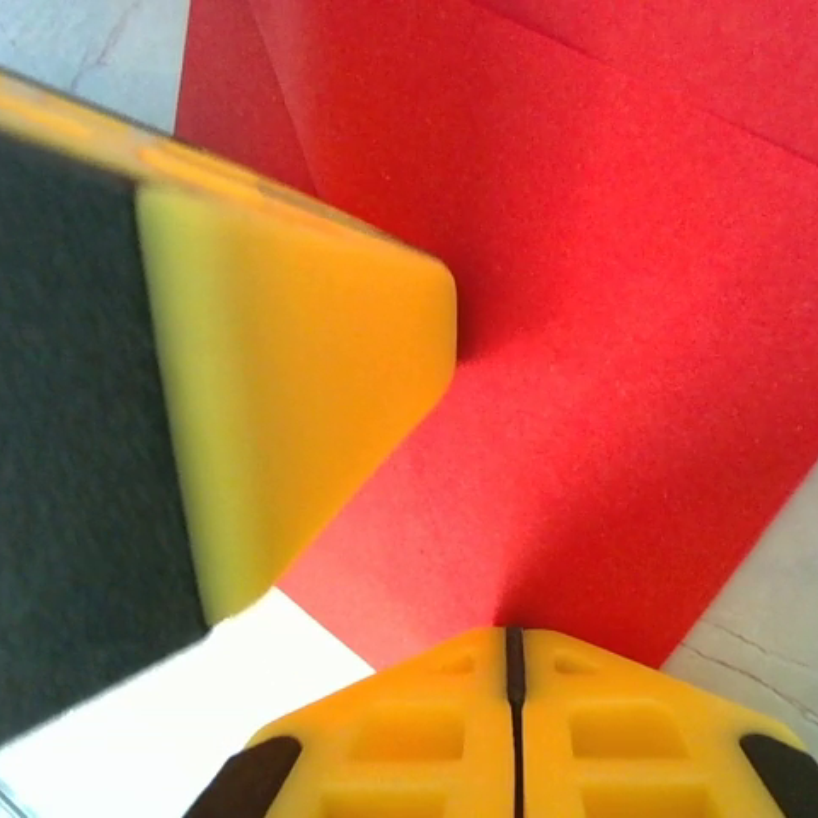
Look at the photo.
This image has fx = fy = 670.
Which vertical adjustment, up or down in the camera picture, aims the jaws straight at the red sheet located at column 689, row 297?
up
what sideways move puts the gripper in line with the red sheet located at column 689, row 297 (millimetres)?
right: 16
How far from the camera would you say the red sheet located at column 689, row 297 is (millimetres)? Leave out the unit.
65
